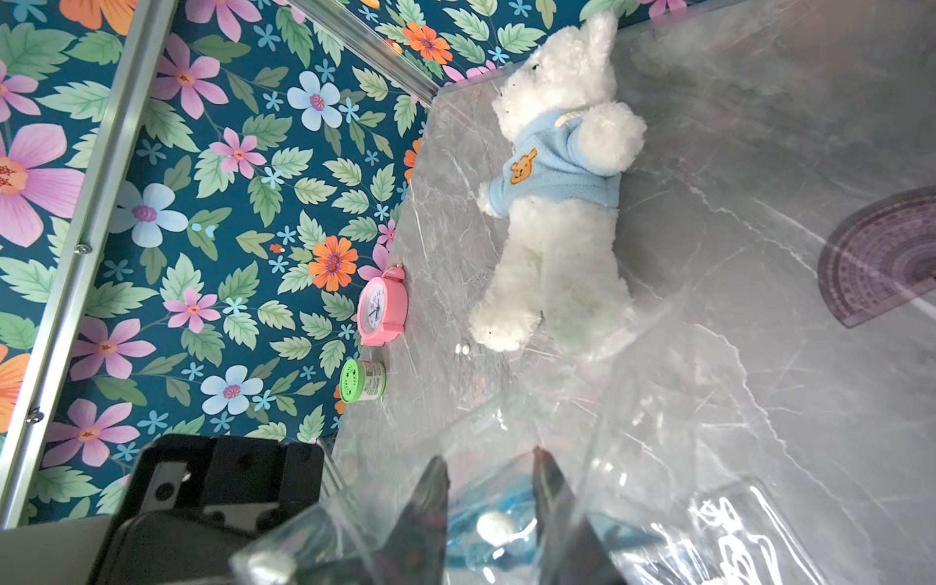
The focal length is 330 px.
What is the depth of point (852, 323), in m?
0.21
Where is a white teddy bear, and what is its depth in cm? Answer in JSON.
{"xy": [557, 135], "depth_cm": 29.2}
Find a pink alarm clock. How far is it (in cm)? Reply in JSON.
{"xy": [381, 305], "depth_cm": 55.9}
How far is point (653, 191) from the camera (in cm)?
32.0
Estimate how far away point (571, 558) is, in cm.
6.2
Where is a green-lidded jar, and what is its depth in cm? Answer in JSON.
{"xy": [362, 374], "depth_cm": 55.1}
